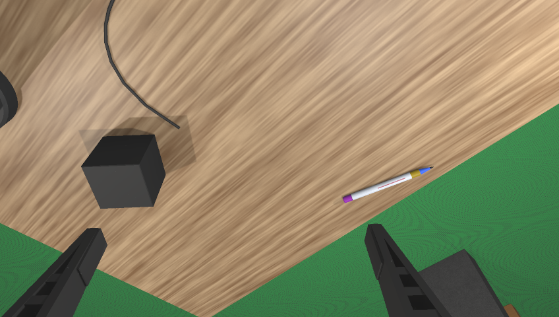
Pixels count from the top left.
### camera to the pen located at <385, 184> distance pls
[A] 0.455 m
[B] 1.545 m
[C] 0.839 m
A

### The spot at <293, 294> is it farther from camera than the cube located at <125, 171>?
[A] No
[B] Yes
B

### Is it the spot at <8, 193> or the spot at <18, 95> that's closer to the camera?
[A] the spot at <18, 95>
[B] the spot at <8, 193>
A

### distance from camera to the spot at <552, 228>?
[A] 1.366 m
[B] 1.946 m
B

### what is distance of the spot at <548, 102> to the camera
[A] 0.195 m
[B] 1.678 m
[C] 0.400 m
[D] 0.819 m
C

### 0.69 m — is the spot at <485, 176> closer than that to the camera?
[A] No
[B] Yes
A

